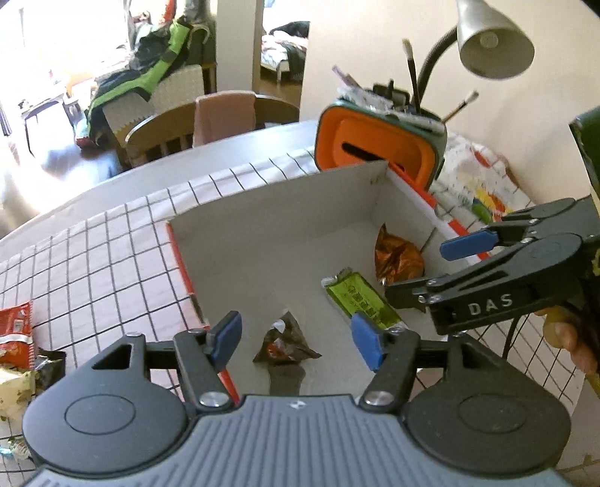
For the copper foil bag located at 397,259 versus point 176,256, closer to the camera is point 176,256.
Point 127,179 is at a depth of 17 inches.
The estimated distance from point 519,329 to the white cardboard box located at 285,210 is 15 inches.
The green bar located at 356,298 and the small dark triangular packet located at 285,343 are 4 inches apart.
